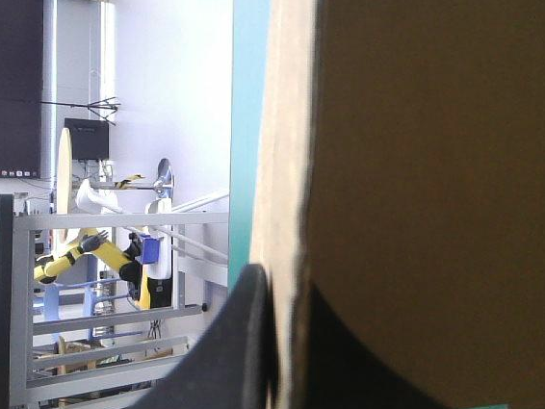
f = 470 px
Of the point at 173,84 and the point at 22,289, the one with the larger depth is the point at 173,84.
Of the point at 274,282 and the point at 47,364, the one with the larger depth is the point at 47,364.
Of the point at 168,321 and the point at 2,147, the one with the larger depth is the point at 2,147.
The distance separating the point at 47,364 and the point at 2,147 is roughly 288 cm.
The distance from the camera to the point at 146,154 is 406 cm.
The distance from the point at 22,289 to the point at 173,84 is 227 cm.
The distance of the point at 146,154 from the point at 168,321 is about 148 cm.
